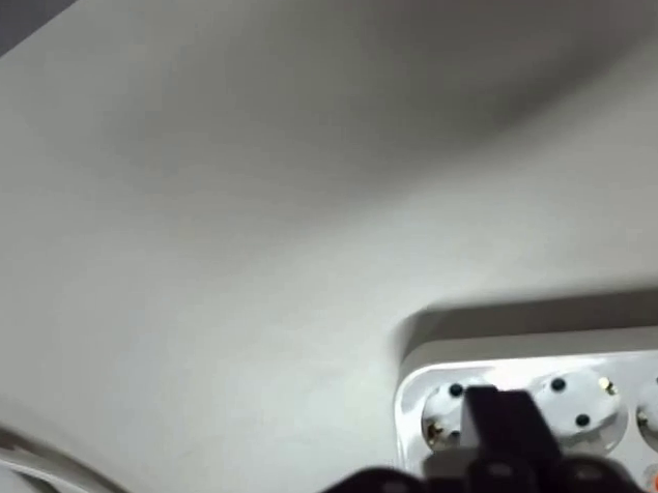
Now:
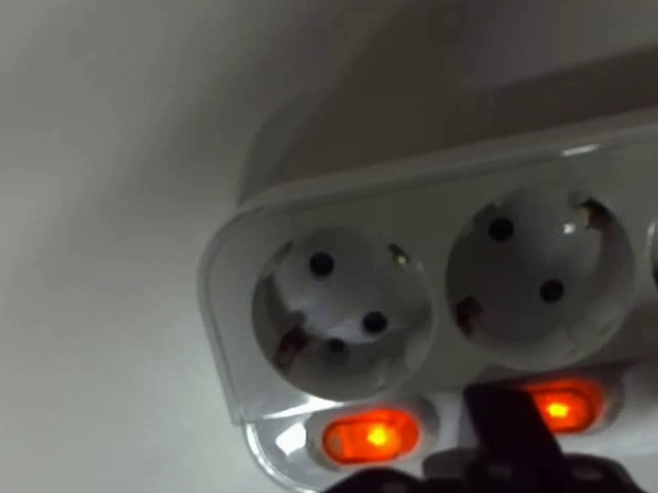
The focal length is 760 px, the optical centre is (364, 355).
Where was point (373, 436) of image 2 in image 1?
hidden
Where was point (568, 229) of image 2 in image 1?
out of view
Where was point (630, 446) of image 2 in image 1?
out of view
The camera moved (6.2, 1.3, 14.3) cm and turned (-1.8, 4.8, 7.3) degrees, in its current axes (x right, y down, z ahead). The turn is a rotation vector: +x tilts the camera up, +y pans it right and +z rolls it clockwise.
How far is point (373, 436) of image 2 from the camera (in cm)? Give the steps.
Same point in image 1: hidden, so can't triangulate
Depth by eye ≈ 17.3 cm
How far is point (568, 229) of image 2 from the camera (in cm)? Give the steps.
Same point in image 1: out of view, so can't triangulate
Depth by eye ≈ 16.4 cm
